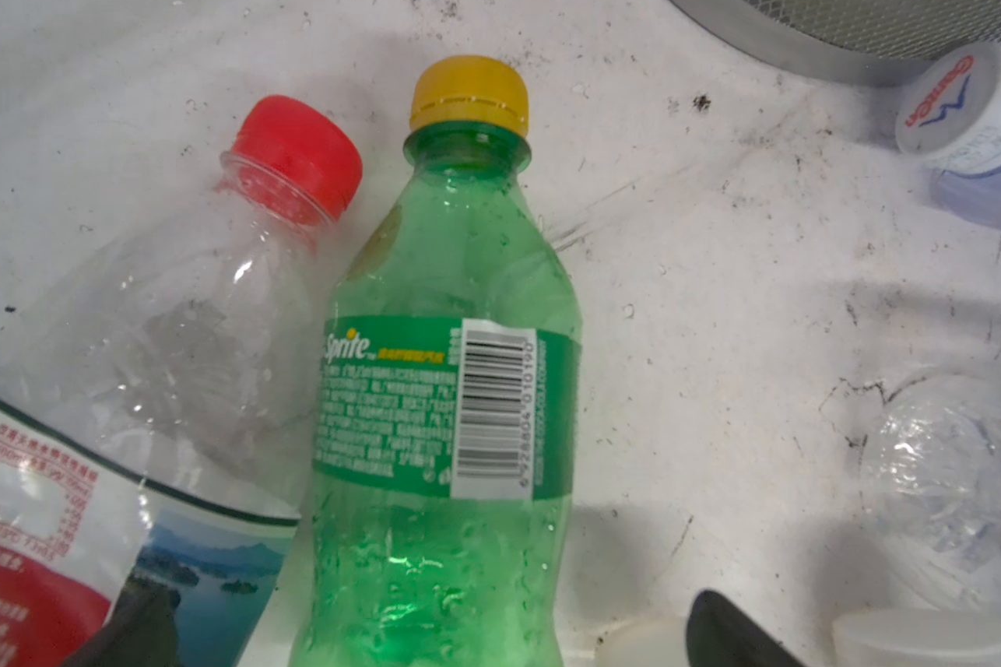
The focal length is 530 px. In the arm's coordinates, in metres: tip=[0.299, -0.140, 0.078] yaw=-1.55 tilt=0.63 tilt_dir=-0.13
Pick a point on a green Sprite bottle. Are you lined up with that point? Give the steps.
Green Sprite bottle: at (443, 391)
Where the gripper would land if lowered vertically: (428, 614)
Error right in the image ≈ 0.002 m
Error up in the image ≈ 0.039 m
Image right, in the arm's axes = (cos(yaw), sin(yaw)) = (cos(-1.55), sin(-1.55)) = (0.021, -1.000)
Image up, in the arm's axes = (-sin(yaw), cos(yaw)) = (1.000, 0.021)
Move = error right × image right + error up × image up = 0.002 × (0.021, -1.000) + 0.039 × (1.000, 0.021) = (0.039, -0.001) m
Goal = tip + move = (0.299, -0.140) + (0.039, -0.001) = (0.338, -0.141) m
Distance to move = √(0.039² + (-0.001)²) = 0.039 m
Lined up (within 0.02 m)? 0.039 ≥ 0.02, so no
